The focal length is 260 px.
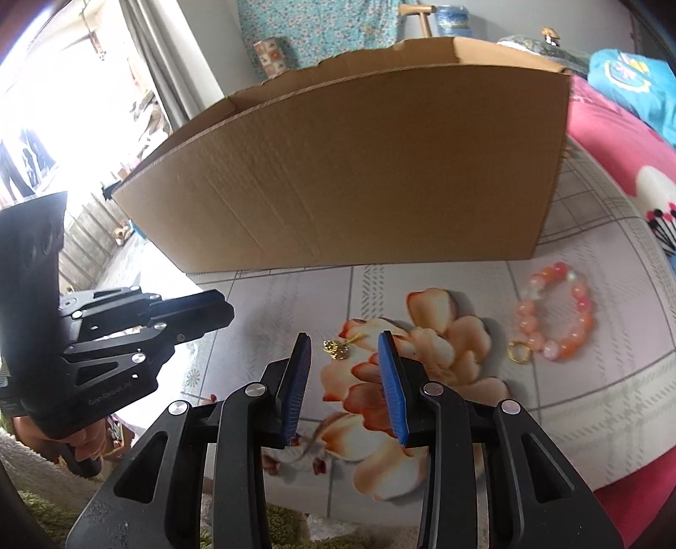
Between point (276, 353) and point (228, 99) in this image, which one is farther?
point (228, 99)

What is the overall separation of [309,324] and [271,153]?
9.7 centimetres

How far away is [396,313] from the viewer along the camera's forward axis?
0.459ft

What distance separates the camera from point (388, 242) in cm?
14.3

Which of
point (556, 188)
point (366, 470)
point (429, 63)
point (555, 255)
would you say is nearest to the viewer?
point (366, 470)

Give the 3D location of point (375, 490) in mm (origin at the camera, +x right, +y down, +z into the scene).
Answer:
(14, 96, 88)

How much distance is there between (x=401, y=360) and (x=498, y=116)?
10.0 centimetres

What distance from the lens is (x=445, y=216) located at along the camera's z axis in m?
0.12

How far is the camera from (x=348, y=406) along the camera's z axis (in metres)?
0.12

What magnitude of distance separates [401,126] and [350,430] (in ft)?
0.44

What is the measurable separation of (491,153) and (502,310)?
3.19 inches

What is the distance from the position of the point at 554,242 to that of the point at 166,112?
207.3 cm

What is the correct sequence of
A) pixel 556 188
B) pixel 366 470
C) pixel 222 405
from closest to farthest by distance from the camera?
pixel 222 405 < pixel 366 470 < pixel 556 188

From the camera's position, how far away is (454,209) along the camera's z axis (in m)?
0.11

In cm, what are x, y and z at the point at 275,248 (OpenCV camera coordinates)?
(-4.6, -1.9, 16.6)

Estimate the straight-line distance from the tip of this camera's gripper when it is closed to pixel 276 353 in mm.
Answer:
46

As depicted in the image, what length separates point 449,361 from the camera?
0.378 ft

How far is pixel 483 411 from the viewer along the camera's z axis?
7.1cm

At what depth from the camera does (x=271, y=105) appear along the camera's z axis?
8.1cm

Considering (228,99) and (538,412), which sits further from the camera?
(228,99)

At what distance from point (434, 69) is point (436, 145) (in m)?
0.03

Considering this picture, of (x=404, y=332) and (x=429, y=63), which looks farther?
(x=429, y=63)

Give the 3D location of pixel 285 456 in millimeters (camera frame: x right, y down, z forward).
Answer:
(-31, 91, 107)

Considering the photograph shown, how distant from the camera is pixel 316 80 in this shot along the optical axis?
236 mm

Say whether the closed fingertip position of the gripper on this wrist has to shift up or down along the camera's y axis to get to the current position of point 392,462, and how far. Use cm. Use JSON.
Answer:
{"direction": "down", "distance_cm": 4.7}

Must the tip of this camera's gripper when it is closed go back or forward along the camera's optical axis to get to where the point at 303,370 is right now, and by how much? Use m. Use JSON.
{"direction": "back", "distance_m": 0.032}

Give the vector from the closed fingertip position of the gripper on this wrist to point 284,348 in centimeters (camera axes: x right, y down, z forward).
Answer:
(-3.7, 0.5, 1.8)
